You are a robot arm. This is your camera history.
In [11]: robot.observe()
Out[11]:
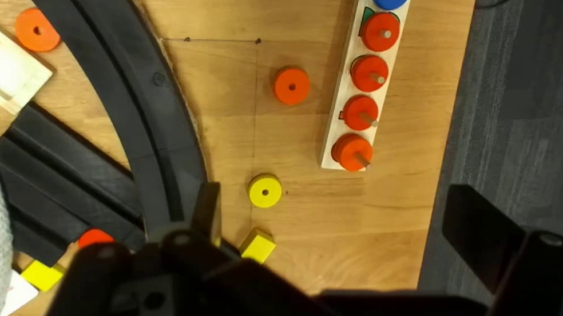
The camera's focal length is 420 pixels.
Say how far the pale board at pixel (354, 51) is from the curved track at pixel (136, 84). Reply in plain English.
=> The distance from the pale board at pixel (354, 51) to the curved track at pixel (136, 84) is 21.3cm.
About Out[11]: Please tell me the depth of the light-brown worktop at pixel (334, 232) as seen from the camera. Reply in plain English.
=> Measured from the camera, the light-brown worktop at pixel (334, 232) is 51.0cm away.
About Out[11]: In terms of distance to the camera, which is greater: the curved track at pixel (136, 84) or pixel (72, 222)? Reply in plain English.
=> Given the curved track at pixel (136, 84) and pixel (72, 222), the farther one from the lens is pixel (72, 222).
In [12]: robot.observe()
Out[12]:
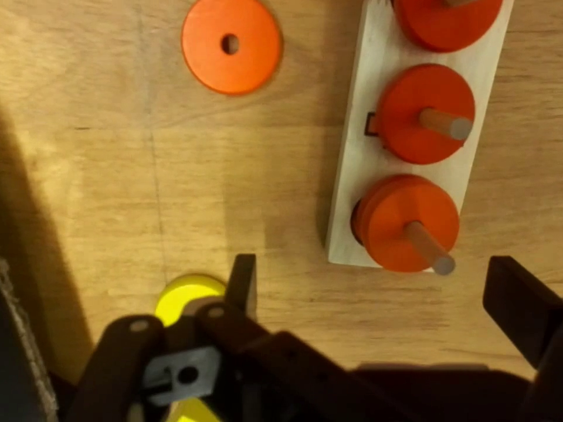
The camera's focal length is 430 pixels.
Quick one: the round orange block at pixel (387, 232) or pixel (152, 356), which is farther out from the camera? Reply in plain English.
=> Comparing the round orange block at pixel (387, 232) and pixel (152, 356), the more distant object is the round orange block at pixel (387, 232).
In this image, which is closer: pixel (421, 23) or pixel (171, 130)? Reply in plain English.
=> Comparing pixel (421, 23) and pixel (171, 130), the smaller distance from the camera belongs to pixel (421, 23).
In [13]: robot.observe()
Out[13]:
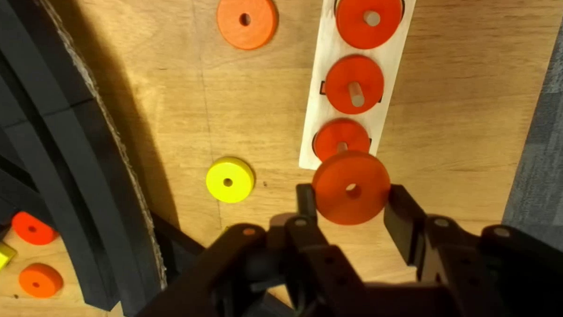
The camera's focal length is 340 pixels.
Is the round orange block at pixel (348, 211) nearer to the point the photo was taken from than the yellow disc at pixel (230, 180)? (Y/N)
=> Y
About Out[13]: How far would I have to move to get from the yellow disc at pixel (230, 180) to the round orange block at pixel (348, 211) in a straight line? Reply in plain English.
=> distance from the yellow disc at pixel (230, 180) to the round orange block at pixel (348, 211) is roughly 13.4cm
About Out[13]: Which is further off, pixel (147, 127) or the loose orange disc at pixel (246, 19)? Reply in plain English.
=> From the camera's viewpoint, the farther of pixel (147, 127) and the loose orange disc at pixel (246, 19) is pixel (147, 127).
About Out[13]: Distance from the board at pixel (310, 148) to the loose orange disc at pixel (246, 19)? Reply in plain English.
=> From the loose orange disc at pixel (246, 19) to the board at pixel (310, 148) it is 10.0cm.
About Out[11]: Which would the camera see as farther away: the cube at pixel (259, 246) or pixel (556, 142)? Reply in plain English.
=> Of the cube at pixel (259, 246) and pixel (556, 142), the more distant from the viewpoint is pixel (556, 142).
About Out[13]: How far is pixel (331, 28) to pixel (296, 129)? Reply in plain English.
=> The distance separating pixel (331, 28) and pixel (296, 129) is roughly 7.4cm.
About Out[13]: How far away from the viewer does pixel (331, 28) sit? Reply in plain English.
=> The distance from the camera to pixel (331, 28) is 21.9cm.
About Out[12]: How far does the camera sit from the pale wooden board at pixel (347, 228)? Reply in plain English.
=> The z-distance from the camera to the pale wooden board at pixel (347, 228) is 18.7cm.
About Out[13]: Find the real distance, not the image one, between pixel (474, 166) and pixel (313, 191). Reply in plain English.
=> In the real scene, pixel (474, 166) and pixel (313, 191) are separated by 16.3cm, point to point.
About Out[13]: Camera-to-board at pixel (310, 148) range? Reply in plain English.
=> The camera sees the board at pixel (310, 148) at a depth of 26.0cm.
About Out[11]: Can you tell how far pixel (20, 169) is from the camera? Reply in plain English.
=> In camera coordinates, pixel (20, 169) has a depth of 38.4cm.
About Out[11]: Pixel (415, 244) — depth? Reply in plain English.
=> The estimated depth of pixel (415, 244) from the camera is 54.9cm.
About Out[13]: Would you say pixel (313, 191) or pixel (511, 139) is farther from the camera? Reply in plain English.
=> From the camera's viewpoint, the farther of pixel (313, 191) and pixel (511, 139) is pixel (511, 139).
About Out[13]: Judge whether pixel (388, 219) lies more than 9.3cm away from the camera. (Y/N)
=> Y
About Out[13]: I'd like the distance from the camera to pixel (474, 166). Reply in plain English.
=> The range from the camera to pixel (474, 166) is 25.5cm.
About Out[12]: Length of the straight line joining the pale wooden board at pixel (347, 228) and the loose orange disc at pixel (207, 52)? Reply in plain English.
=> Taking depth into account, the pale wooden board at pixel (347, 228) and the loose orange disc at pixel (207, 52) are 9.1cm apart.
